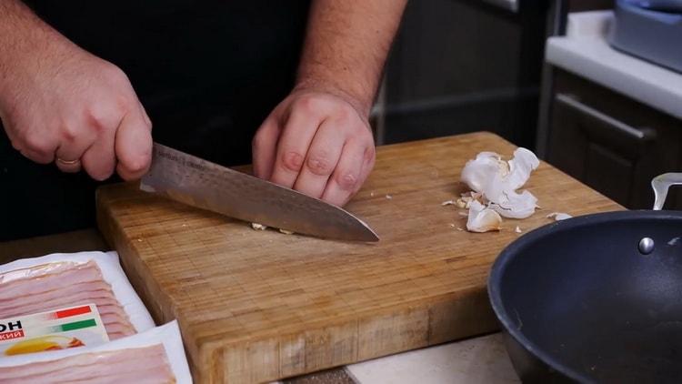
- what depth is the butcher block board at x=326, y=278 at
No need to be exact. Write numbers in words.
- one hundred twelve centimetres
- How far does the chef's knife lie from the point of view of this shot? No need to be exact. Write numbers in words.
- one hundred nineteen centimetres
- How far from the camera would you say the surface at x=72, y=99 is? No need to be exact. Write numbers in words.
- one hundred sixteen centimetres
